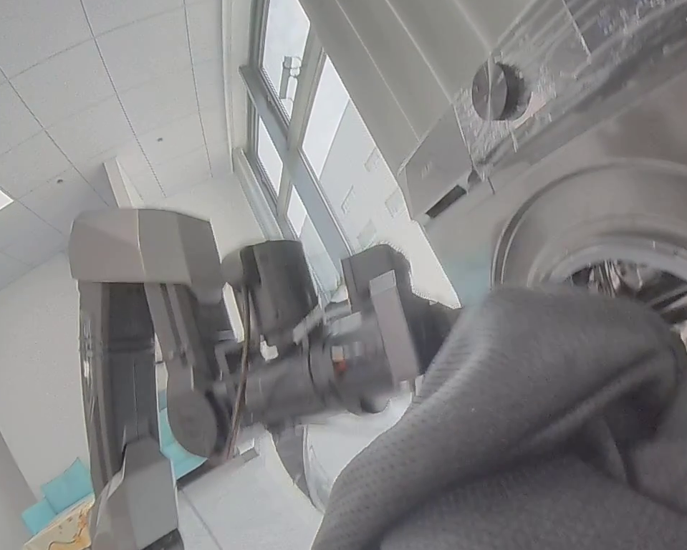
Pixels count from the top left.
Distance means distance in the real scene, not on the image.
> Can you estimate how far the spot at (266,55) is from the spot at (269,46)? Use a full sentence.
The vector from the spot at (269,46) to the spot at (266,55) has a length of 0.12 m.
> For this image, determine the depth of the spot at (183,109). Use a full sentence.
Looking through the camera, the spot at (183,109) is about 3.12 m away.
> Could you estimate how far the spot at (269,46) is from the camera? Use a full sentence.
The spot at (269,46) appears at a camera distance of 2.58 m.
